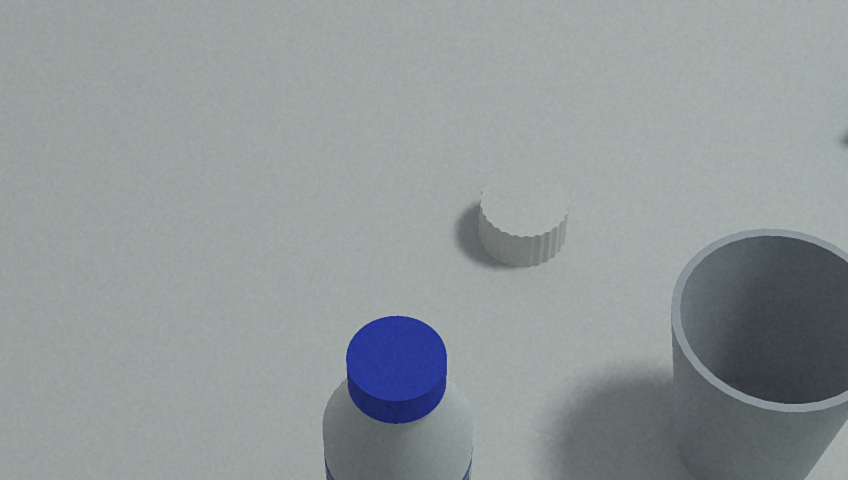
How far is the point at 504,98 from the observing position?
2.466 ft

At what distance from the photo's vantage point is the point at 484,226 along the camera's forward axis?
69.5 cm

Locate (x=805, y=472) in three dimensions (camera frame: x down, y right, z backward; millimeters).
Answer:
(82, 135, -626)

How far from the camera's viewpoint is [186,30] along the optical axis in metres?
0.775

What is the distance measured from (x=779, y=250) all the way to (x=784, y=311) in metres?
0.030

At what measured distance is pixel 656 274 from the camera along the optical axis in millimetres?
697

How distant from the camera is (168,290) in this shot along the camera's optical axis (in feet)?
2.271

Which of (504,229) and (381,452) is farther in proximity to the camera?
(504,229)

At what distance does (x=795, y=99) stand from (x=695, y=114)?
4.4 cm

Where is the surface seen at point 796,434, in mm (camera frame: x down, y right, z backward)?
(64, 123, -582)

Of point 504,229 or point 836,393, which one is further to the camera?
point 504,229

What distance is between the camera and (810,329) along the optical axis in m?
0.630

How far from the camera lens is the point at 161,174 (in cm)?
72.7

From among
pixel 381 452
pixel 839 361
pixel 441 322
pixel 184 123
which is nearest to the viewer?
pixel 381 452

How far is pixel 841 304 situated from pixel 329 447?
0.624ft

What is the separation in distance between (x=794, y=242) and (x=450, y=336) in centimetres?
14.2

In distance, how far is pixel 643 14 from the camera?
2.563 feet
